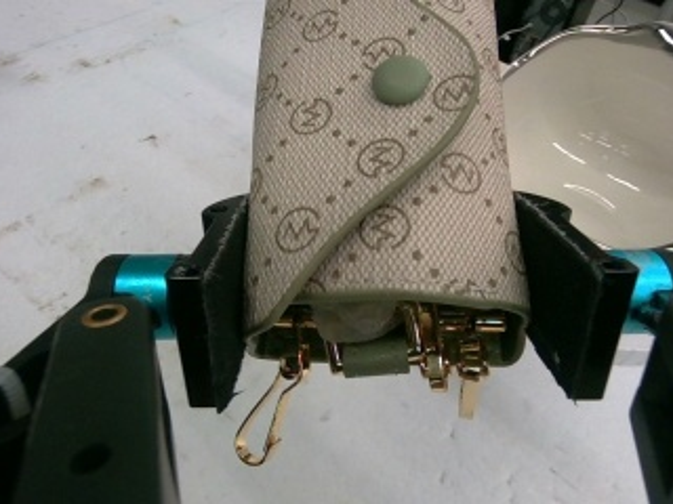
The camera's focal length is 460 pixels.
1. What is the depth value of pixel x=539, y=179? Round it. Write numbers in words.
twenty-seven centimetres
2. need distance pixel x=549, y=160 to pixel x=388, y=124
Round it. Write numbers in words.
twenty-one centimetres
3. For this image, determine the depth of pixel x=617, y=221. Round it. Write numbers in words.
twenty-six centimetres
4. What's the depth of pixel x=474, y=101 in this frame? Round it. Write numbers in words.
nine centimetres
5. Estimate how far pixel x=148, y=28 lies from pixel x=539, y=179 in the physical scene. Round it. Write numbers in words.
thirty-six centimetres
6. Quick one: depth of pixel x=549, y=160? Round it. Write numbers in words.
twenty-seven centimetres
